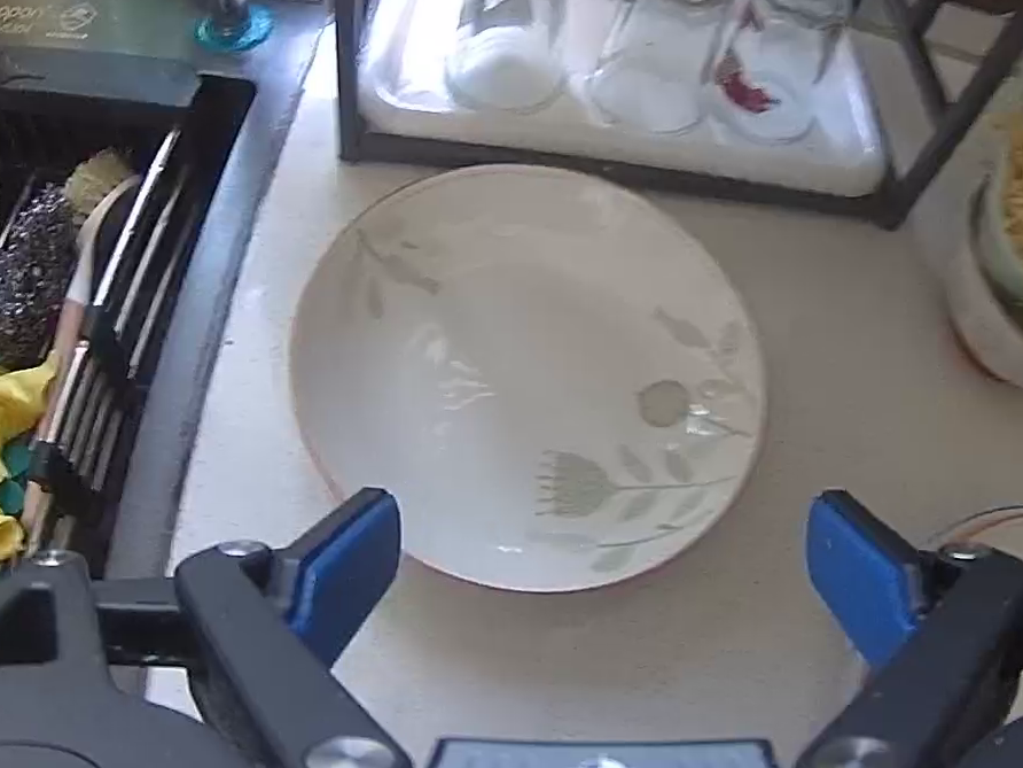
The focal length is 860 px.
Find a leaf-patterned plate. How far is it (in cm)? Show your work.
Position in the image: (521, 354)
Edges: (351, 224), (707, 528)
Size in the image = sqrt((707 - 351)^2 + (528 - 224)^2) = 468 px
True size: about 18.5 cm
Depth = focal length * true size / size in the image = 860 * 18.5 / 468 = 34.0 cm
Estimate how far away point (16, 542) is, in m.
0.328
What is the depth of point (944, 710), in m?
0.065
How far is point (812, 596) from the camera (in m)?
0.333
